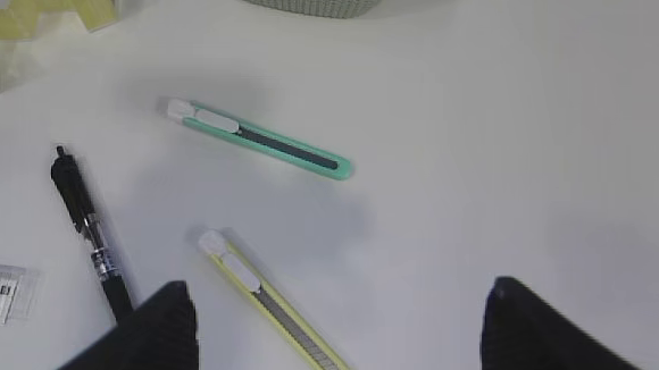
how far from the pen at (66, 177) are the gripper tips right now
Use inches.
11.2 inches, roughly.
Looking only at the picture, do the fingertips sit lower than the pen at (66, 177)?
Yes.
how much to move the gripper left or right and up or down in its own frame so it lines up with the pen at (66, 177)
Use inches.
You'd move 6.5 inches left and 2.8 inches down.
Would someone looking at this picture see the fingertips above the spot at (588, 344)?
Yes.
